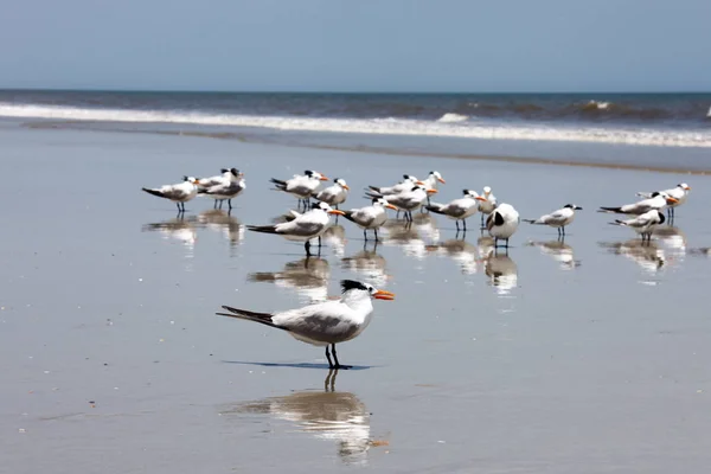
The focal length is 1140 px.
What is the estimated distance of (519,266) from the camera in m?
13.2

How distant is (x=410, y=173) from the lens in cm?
2491

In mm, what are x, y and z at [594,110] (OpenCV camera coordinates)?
(11845, -6261, 56594)

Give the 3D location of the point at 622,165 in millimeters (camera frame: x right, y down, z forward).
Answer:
(6328, -1698, 27016)

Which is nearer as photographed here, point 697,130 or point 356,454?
point 356,454

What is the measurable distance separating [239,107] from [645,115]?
33.3 m

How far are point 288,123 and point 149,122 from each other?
6451mm

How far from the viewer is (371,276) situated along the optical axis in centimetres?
1220

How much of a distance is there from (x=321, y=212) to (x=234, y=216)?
14.0 ft

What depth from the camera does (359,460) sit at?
6078 millimetres

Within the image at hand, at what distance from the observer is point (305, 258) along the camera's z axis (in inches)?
533

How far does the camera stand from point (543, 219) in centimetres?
1622

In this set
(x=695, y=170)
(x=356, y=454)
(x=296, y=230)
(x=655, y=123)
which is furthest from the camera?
(x=655, y=123)

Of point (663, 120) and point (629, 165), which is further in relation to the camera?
point (663, 120)

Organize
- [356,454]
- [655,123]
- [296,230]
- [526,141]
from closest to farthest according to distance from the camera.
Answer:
1. [356,454]
2. [296,230]
3. [526,141]
4. [655,123]

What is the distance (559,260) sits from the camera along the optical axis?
1360cm

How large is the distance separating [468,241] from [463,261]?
2404mm

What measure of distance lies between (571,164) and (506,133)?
15340 millimetres

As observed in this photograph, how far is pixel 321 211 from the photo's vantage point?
14.0 meters

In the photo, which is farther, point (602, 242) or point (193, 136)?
point (193, 136)

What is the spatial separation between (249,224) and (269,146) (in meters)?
17.5

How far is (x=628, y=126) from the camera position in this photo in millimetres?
46188

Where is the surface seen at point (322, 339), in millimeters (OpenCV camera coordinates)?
(-233, 734, 8164)
